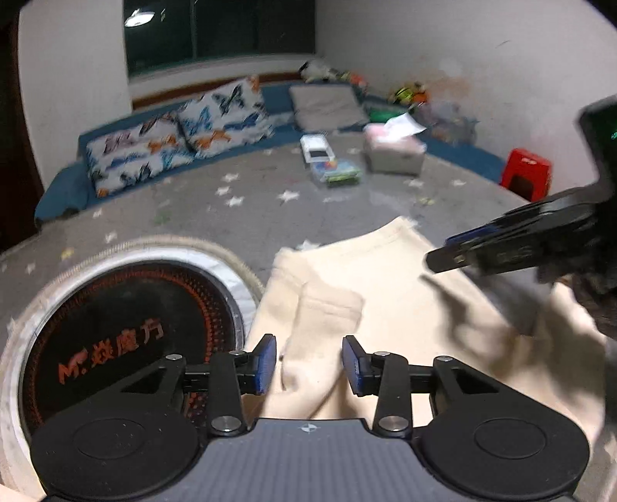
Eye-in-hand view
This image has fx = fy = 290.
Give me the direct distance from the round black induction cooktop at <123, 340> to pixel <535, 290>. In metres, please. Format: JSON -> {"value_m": 0.384}
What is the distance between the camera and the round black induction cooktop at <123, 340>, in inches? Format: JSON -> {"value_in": 7.7}
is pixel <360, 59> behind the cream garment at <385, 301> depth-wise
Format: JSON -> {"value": true}
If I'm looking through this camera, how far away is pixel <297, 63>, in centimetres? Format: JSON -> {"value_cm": 235.4}
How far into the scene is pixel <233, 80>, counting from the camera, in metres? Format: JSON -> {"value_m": 2.010}
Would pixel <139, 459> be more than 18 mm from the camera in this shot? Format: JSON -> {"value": true}
